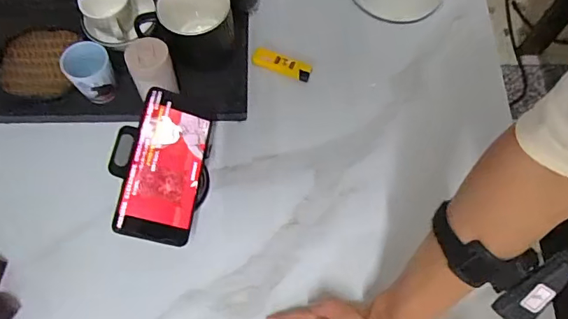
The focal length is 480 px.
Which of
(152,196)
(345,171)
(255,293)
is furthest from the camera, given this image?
(345,171)

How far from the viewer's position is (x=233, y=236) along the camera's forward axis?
0.566 m

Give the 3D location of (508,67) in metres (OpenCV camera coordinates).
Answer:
(0.752, -0.308, 1.593)

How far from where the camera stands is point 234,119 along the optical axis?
24.33 inches

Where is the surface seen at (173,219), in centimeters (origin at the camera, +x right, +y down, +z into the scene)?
(-11.4, 6.2, 49.3)

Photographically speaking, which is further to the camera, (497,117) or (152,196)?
(497,117)

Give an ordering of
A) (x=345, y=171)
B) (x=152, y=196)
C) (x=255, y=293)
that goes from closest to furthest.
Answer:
(x=152, y=196) → (x=255, y=293) → (x=345, y=171)

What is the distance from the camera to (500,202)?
0.350m

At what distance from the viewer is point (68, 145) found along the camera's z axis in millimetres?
585

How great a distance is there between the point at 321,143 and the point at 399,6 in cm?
22.9

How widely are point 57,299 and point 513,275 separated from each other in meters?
0.467

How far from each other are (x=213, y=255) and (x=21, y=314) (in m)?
0.216

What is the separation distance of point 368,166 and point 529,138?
0.298 m

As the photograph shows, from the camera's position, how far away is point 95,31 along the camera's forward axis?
0.619 meters

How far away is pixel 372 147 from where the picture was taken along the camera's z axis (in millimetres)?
614

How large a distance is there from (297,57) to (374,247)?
27.3cm

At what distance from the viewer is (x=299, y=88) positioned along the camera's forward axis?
0.645 metres

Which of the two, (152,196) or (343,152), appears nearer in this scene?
(152,196)

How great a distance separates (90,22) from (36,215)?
0.246 metres

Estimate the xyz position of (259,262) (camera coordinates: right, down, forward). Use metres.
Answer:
(-0.029, 0.120, 0.556)

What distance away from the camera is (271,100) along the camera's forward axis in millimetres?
635

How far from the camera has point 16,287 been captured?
53.1 centimetres
